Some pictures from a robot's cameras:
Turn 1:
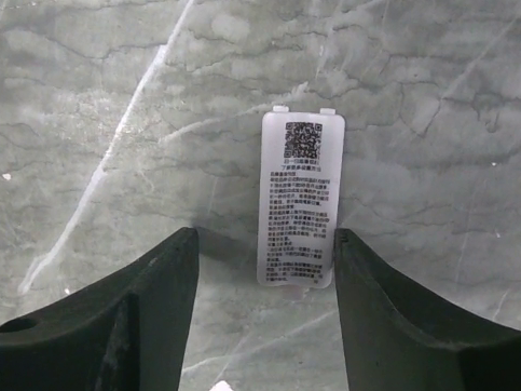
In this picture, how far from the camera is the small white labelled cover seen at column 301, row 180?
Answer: 145 millimetres
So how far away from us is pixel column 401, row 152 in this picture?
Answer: 140 millimetres
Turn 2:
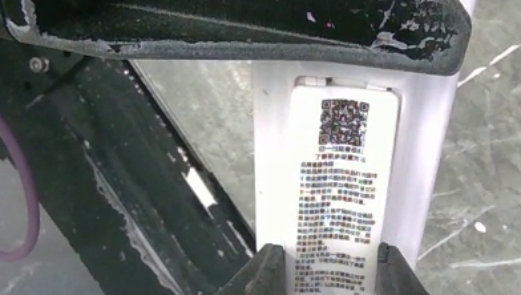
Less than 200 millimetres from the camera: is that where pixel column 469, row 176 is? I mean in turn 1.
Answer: Yes
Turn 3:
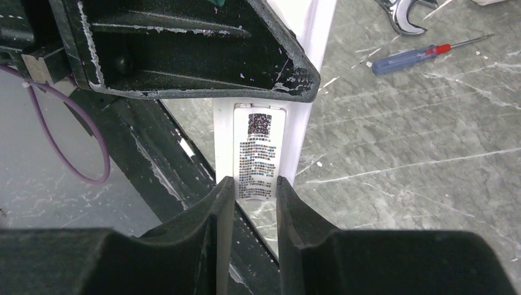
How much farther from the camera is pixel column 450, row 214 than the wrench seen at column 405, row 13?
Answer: 52 millimetres
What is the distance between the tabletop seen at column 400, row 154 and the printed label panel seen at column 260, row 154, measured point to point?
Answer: 277 millimetres
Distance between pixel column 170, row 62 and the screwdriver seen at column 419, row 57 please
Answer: 309 millimetres
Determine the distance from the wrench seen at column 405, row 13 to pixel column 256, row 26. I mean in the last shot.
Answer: 292 millimetres
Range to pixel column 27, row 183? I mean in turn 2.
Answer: 398 millimetres
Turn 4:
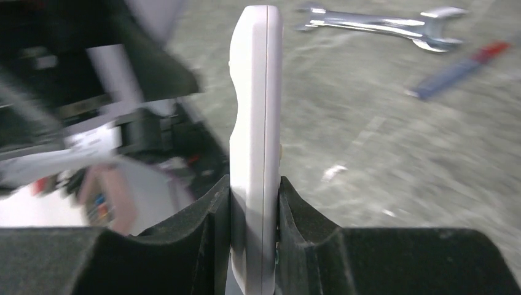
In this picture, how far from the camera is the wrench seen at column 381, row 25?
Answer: 326 millimetres
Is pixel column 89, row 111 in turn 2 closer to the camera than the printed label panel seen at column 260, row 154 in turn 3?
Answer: No
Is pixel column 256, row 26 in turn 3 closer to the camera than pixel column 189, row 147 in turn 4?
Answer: Yes
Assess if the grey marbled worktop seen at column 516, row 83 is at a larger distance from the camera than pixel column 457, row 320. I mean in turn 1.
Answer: Yes
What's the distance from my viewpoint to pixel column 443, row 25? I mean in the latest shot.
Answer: 289 millimetres
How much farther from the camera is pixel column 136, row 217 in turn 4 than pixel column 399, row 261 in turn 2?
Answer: 571 millimetres
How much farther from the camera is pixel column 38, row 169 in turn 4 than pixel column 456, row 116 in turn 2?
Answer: 70 millimetres
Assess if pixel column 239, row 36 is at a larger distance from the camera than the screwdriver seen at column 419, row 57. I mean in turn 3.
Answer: No
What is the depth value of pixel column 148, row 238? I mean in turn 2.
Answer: 430 millimetres
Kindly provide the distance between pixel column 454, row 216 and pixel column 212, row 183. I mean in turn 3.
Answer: 340 millimetres
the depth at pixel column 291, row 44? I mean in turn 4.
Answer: 412 millimetres
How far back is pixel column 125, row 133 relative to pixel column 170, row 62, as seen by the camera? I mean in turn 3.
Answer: 298 millimetres
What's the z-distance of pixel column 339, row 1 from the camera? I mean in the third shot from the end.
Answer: 108 millimetres
